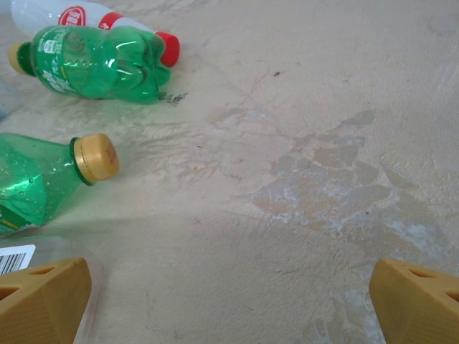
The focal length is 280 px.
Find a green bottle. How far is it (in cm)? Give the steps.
Pixel: (84, 61)
Edges: (85, 96), (93, 27)
Span in pixels = sqrt((93 - 85)^2 + (96 - 27)^2) = 69 px
True span: about 5.8 cm
Depth = focal length * true span / span in pixels = 280 * 5.8 / 69 = 23.5 cm
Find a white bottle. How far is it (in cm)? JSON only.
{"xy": [32, 14], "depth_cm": 31.0}
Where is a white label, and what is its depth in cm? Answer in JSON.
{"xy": [15, 258], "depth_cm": 13.2}
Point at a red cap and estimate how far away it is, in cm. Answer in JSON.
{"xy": [169, 57], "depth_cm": 28.0}
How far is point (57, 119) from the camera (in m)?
0.27
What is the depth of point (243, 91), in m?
0.25
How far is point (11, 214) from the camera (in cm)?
16.4
